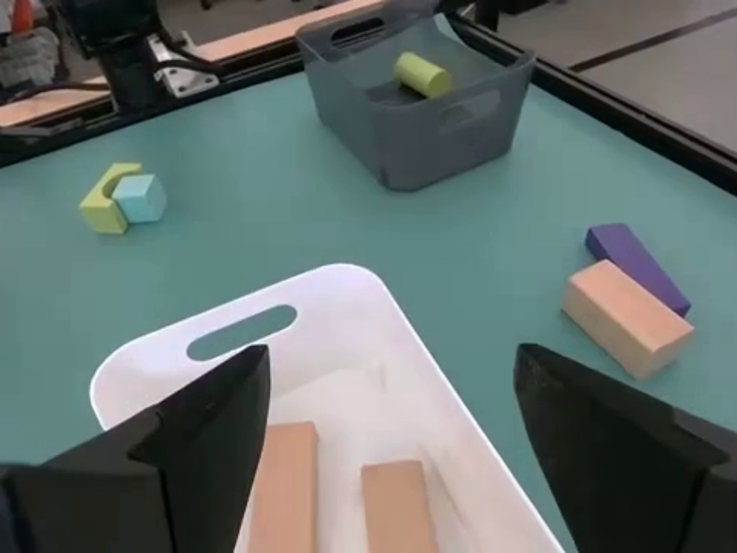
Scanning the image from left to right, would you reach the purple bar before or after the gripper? after
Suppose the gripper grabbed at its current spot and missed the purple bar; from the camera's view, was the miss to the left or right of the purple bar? left
